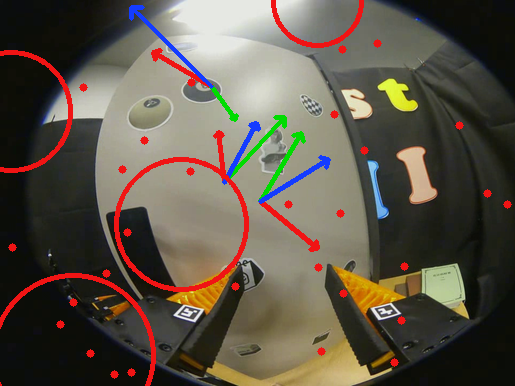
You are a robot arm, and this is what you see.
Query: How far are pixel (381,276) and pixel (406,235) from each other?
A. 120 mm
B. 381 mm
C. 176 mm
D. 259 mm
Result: D. 259 mm
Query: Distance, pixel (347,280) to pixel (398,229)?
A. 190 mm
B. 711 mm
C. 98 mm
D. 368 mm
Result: B. 711 mm
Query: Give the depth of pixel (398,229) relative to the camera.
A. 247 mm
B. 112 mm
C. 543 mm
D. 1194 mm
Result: C. 543 mm
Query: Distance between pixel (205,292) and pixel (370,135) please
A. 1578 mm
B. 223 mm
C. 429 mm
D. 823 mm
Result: D. 823 mm
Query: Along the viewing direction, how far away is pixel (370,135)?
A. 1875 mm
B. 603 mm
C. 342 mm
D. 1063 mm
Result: B. 603 mm
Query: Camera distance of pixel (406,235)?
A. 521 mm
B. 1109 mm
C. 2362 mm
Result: A. 521 mm
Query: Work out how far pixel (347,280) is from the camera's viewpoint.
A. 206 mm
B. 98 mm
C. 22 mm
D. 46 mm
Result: B. 98 mm
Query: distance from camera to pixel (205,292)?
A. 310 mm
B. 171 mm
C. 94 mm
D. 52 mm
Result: C. 94 mm
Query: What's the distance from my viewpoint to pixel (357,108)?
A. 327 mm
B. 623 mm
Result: B. 623 mm
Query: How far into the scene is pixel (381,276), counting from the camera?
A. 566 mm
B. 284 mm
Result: A. 566 mm
